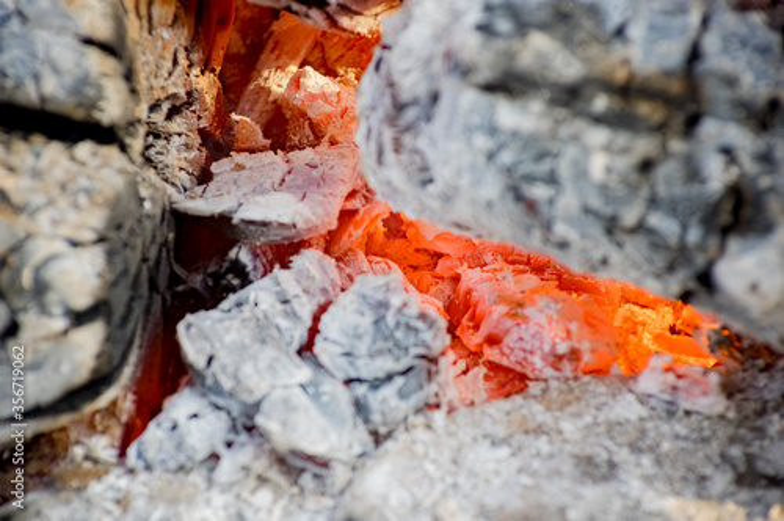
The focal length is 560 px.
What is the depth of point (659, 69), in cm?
7.3
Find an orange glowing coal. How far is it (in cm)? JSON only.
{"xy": [519, 306], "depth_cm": 11.8}
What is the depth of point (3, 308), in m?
0.086
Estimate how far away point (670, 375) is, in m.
0.100
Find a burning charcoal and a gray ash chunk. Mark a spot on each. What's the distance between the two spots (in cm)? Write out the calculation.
Burning charcoal: pixel (276, 193), depth: about 11.6 cm
Gray ash chunk: pixel (259, 331), depth: about 10.2 cm
Gap across the image: about 2.7 cm
Depth gap = 11.6 - 10.2 = 1.4 cm
Distance = sqrt(gap across the image^2 + depth gap^2) = sqrt(2.7^2 + 1.4^2) = 3.0 cm
